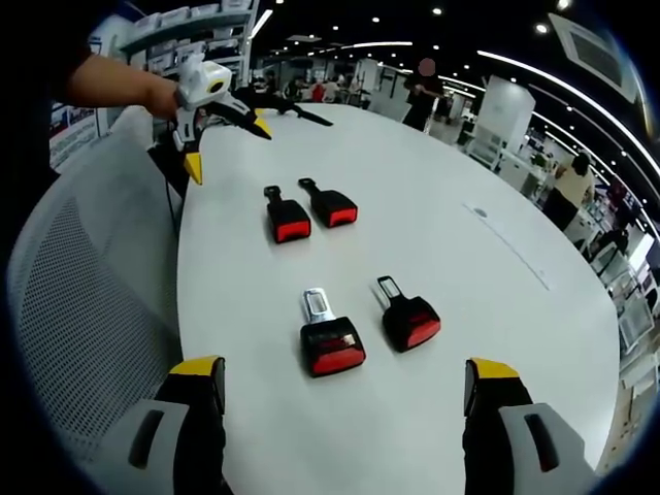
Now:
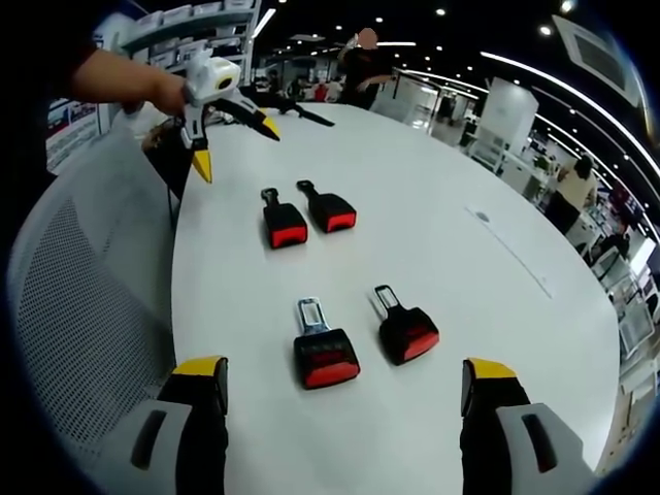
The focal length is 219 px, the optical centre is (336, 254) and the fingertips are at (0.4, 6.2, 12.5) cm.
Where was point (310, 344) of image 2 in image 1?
[316, 332]
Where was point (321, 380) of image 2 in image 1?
[328, 366]
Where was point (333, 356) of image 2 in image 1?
[339, 343]
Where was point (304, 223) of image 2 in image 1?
[307, 218]
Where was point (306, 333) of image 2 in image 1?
[312, 321]
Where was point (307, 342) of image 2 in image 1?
[314, 331]
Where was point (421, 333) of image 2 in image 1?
[423, 320]
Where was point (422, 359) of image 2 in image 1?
[425, 346]
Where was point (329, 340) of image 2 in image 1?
[335, 328]
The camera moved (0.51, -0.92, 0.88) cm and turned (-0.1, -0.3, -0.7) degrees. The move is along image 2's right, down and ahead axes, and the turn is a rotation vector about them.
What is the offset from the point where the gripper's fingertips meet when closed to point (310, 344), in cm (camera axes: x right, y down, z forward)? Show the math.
Match in image 1: (316, 332)
Lens distortion: too large to triangulate
Estimated depth ≈ 17.5 cm
Right of the camera ≈ -2.3 cm
Down from the camera ≈ 7.7 cm
From the fingertips = (right, down, depth) - fingertips = (-2.3, 7.7, 17.5) - (0.4, 6.2, 12.5) = (-2.7, 1.5, 5.0) cm
Between the fingers? no
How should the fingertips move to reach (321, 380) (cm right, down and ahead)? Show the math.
Match in image 1: (328, 366)
Lens distortion: too large to triangulate
Estimated depth ≈ 16.2 cm
Right of the camera ≈ -1.3 cm
Down from the camera ≈ 10.5 cm
From the fingertips = (right, down, depth) - fingertips = (-1.3, 10.5, 16.2) - (0.4, 6.2, 12.5) = (-1.7, 4.3, 3.7) cm
Between the fingers? no
